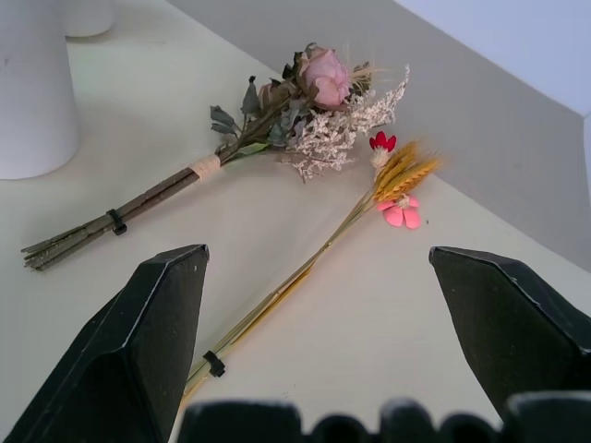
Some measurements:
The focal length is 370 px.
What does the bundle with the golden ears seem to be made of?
Dried wheat-like stalks and small flowers
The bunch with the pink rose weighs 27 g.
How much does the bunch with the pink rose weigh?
27 g
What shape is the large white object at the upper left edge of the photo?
It looks roughly cylindrical, with a rounded bottom edge.
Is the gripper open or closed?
The gripper is open, with a wide gap between its two fingers.
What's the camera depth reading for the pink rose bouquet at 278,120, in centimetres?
The depth is 30.5 cm.
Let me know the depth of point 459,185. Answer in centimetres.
It's roughly 42.7 cm from the lens.
